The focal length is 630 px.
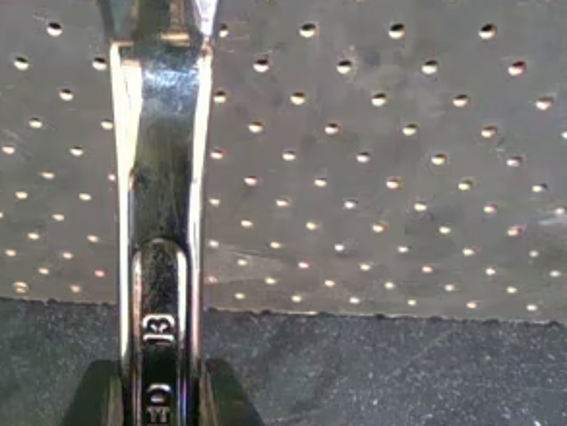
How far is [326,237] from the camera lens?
26.9cm

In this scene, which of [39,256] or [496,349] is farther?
[496,349]

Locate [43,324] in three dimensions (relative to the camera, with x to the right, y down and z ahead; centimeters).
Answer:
(-11.5, 5.5, 29.1)

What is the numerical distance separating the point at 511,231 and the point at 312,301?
89 millimetres

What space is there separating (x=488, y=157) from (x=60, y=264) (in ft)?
0.591

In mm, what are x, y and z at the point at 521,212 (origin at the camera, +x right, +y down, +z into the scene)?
(88, -1, 263)

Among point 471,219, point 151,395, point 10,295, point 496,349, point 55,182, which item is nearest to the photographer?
point 151,395

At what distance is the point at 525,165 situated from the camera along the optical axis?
244 mm

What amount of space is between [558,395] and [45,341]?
0.228 meters

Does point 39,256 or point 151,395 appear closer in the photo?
point 151,395

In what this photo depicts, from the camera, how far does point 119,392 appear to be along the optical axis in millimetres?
88

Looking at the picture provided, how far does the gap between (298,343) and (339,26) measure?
161 mm

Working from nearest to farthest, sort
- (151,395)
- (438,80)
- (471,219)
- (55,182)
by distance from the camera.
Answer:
1. (151,395)
2. (438,80)
3. (55,182)
4. (471,219)

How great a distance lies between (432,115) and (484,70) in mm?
21

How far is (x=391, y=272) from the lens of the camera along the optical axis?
0.950ft

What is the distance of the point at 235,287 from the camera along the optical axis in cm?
29.4

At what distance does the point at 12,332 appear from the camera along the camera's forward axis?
286 mm

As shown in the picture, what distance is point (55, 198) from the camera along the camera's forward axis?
24.2cm

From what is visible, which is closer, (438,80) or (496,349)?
(438,80)

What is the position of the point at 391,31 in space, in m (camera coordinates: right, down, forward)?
(0.032, -0.055, 0.197)

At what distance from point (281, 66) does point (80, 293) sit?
0.520 ft

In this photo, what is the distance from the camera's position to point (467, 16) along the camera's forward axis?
7.62 inches

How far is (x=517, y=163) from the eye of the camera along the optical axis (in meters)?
0.243
